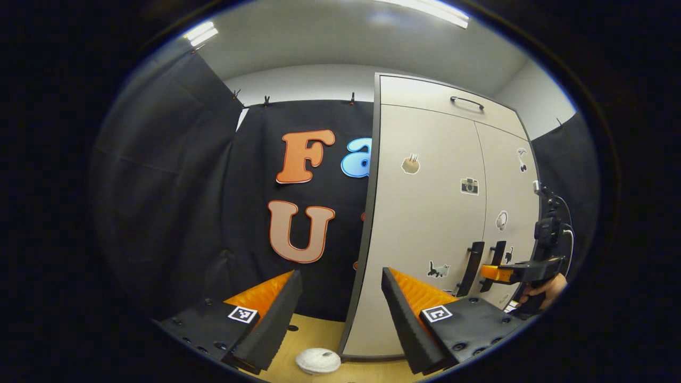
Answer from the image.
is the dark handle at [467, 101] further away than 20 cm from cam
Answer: yes
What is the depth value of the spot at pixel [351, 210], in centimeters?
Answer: about 74.4 cm
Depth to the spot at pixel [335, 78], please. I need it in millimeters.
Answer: about 1309 mm
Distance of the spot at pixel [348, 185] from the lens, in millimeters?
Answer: about 762 mm
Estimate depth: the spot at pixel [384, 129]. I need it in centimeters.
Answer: about 34.2 cm
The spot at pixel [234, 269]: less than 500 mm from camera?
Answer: no
